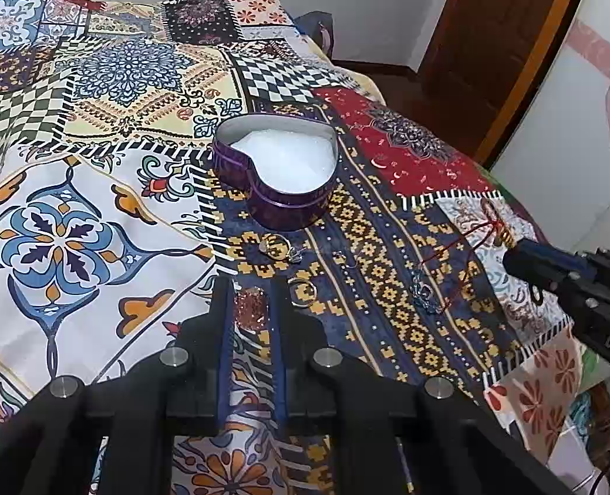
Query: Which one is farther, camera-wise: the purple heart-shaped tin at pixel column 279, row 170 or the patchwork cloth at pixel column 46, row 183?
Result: In terms of distance to the camera, between the purple heart-shaped tin at pixel column 279, row 170 and the patchwork cloth at pixel column 46, row 183 the larger belongs to the purple heart-shaped tin.
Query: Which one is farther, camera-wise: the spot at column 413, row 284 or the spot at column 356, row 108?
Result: In terms of distance to the camera, between the spot at column 413, row 284 and the spot at column 356, row 108 the larger belongs to the spot at column 356, row 108.
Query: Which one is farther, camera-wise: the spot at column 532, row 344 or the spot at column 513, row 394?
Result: In terms of distance to the camera, between the spot at column 532, row 344 and the spot at column 513, row 394 the larger belongs to the spot at column 532, row 344.
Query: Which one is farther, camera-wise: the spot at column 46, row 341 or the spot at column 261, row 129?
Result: In terms of distance to the camera, between the spot at column 46, row 341 and the spot at column 261, row 129 the larger belongs to the spot at column 261, row 129.
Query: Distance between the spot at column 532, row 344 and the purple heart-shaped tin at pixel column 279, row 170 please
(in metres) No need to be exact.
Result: The distance of the spot at column 532, row 344 from the purple heart-shaped tin at pixel column 279, row 170 is about 0.24 meters.
